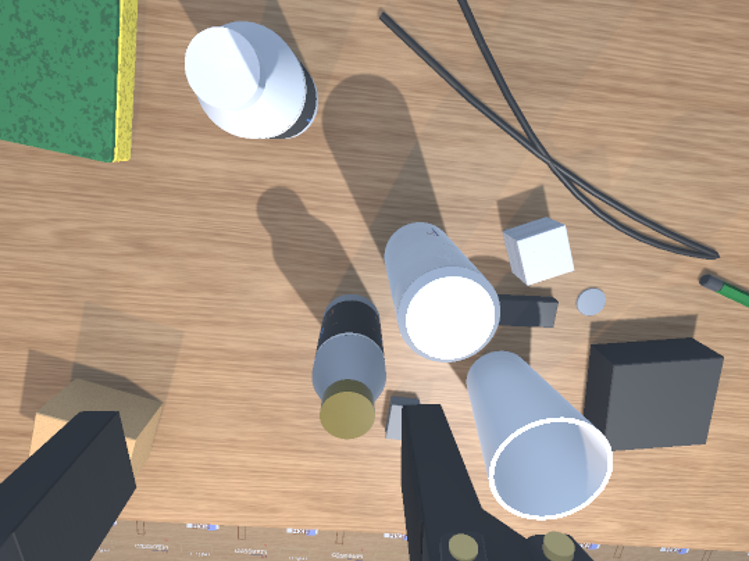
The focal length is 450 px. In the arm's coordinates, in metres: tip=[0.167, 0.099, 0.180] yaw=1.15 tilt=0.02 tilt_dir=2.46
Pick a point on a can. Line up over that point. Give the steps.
Can: at (439, 295)
Spot straight below the gripper: (328, 241)
Gap right in the picture ≈ 0.064 m
Gap up in the picture ≈ 0.002 m
Picture right, in the arm's axes = (cos(yaw), sin(yaw)) = (cos(1.15), sin(1.15)) = (0.408, 0.913)
Picture up, in the arm's axes = (-sin(yaw), cos(yaw)) = (-0.913, 0.408)
Move = gap right · picture right + gap up · picture up = 0.064 · (0.408, 0.913) + 0.002 · (-0.913, 0.408) = (0.024, 0.059) m
New position = tip + move = (0.167, 0.099) + (0.024, 0.059) = (0.191, 0.158) m
Distance to move = √(0.024² + 0.059²) = 0.064 m
Lined up before the move (within 0.02 m)? 0.064 ≥ 0.02, so no
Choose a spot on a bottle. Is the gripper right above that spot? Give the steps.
Bottle: at (349, 365)
Spot straight below the gripper: (328, 241)
Gap right in the picture ≈ 0.017 m
Gap up in the picture ≈ -0.050 m
Picture right, in the arm's axes = (cos(yaw), sin(yaw)) = (cos(1.15), sin(1.15)) = (0.408, 0.913)
Picture up, in the arm's axes = (-sin(yaw), cos(yaw)) = (-0.913, 0.408)
Move = gap right · picture right + gap up · picture up = 0.017 · (0.408, 0.913) + (-0.050) · (-0.913, 0.408) = (0.053, -0.005) m
New position = tip + move = (0.167, 0.099) + (0.053, -0.005) = (0.220, 0.094) m
Distance to move = √(0.053² + (-0.005)²) = 0.053 m
Lined up (within 0.02 m)? 0.053 ≥ 0.02, so no
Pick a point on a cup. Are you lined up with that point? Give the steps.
Cup: at (541, 454)
Spot straight below the gripper: (328, 241)
Gap right in the picture ≈ 0.159 m
Gap up in the picture ≈ -0.151 m
Picture right, in the arm's axes = (cos(yaw), sin(yaw)) = (cos(1.15), sin(1.15)) = (0.408, 0.913)
Picture up, in the arm's axes = (-sin(yaw), cos(yaw)) = (-0.913, 0.408)
Move = gap right · picture right + gap up · picture up = 0.159 · (0.408, 0.913) + (-0.151) · (-0.913, 0.408) = (0.203, 0.084) m
New position = tip + move = (0.167, 0.099) + (0.203, 0.084) = (0.370, 0.183) m
Distance to move = √(0.203² + 0.084²) = 0.220 m
Lined up (within 0.02 m)? 0.220 ≥ 0.02, so no
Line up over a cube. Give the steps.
Cube: at (538, 250)
Spot straight below the gripper: (328, 241)
Gap right in the picture ≈ 0.151 m
Gap up in the picture ≈ 0.000 m
Picture right, in the arm's axes = (cos(yaw), sin(yaw)) = (cos(1.15), sin(1.15)) = (0.408, 0.913)
Picture up, in the arm's axes = (-sin(yaw), cos(yaw)) = (-0.913, 0.408)
Move = gap right · picture right + gap up · picture up = 0.151 · (0.408, 0.913) + 0.000 · (-0.913, 0.408) = (0.062, 0.138) m
New position = tip + move = (0.167, 0.099) + (0.062, 0.138) = (0.229, 0.237) m
Distance to move = √(0.062² + 0.138²) = 0.151 m
Lined up before the move (within 0.02 m)? 0.151 ≥ 0.02, so no
